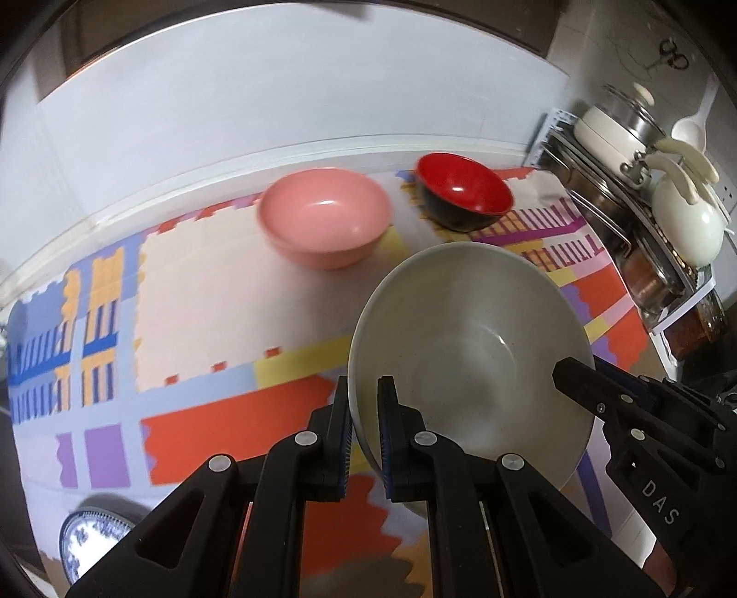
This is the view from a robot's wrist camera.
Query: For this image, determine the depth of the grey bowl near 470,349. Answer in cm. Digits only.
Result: 15.5
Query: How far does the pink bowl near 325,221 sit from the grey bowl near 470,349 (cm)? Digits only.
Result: 20.7
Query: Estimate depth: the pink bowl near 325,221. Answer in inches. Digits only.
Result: 11.4
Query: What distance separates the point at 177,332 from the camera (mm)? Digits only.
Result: 223
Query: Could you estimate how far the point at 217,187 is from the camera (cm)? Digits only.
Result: 28.2
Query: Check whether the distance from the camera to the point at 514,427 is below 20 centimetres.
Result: yes
